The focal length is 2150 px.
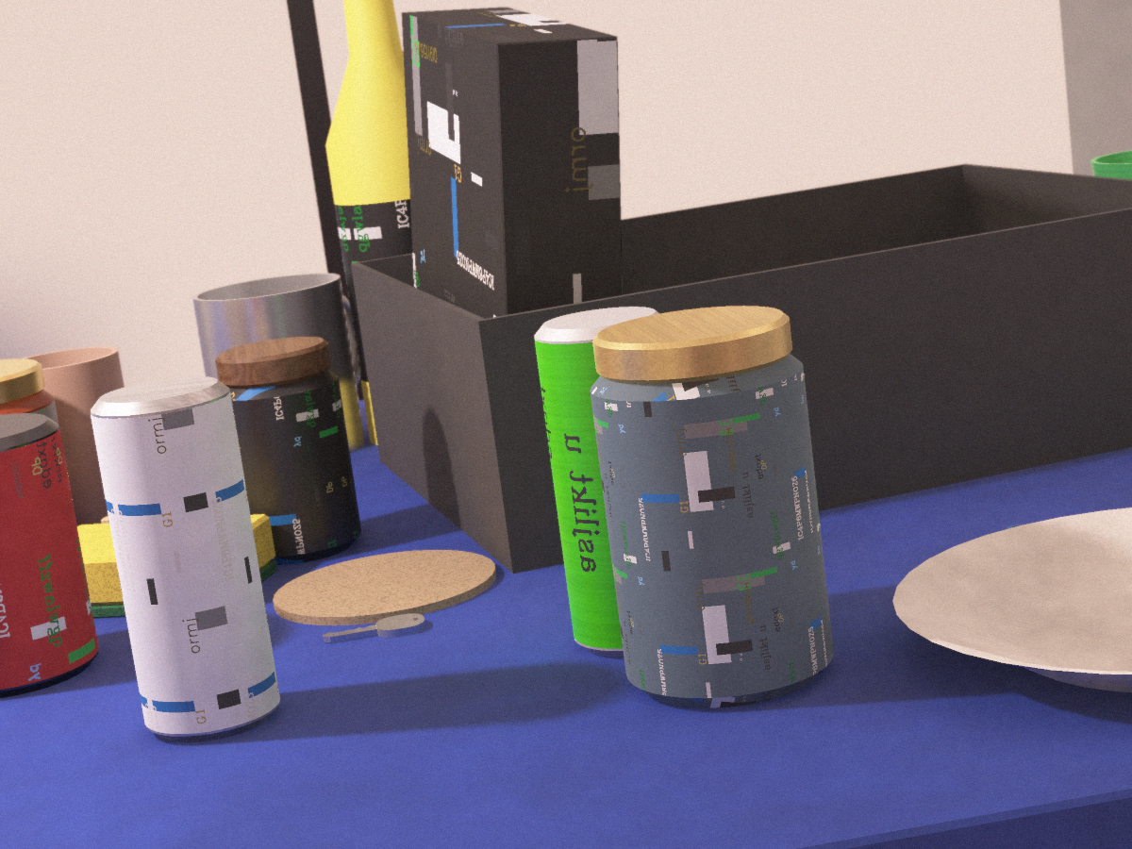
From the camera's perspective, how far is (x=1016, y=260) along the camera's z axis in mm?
1052

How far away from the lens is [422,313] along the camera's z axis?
1.094 meters

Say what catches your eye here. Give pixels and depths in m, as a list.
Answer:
- coaster (384,587): 0.993 m
- box (512,159): 1.035 m

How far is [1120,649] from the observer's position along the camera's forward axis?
0.782m

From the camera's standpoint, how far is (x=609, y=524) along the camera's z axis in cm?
79.9

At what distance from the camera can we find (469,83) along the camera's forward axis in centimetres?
107.4

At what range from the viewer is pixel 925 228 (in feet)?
4.463

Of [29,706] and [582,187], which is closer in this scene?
[29,706]

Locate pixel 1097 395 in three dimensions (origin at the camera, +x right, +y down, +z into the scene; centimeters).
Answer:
(26.6, -1.4, 107.7)

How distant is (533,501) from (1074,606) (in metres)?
0.270

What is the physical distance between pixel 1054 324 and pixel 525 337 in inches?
10.68

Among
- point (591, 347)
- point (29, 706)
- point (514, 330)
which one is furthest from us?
point (514, 330)

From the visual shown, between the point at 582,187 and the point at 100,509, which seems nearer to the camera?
the point at 582,187

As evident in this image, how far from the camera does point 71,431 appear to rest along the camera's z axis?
1193 mm

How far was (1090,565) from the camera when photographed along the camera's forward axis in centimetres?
87.0

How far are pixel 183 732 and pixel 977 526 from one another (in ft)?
1.235

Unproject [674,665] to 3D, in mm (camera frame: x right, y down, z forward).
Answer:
(39, 88, 784)

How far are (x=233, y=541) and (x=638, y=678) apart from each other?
162 mm
